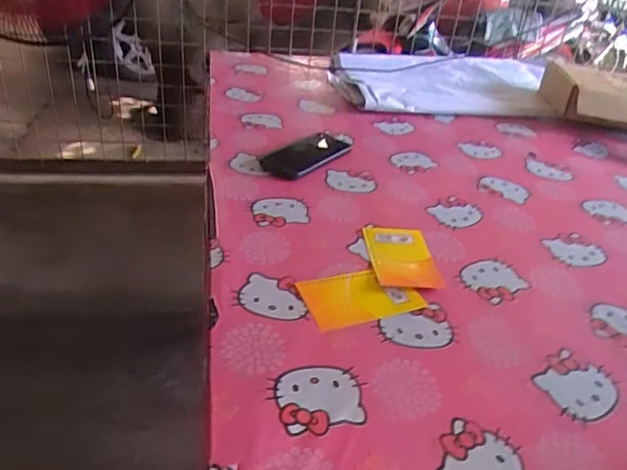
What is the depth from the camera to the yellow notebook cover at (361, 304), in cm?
61.3
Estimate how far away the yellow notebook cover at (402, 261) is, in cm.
67.3
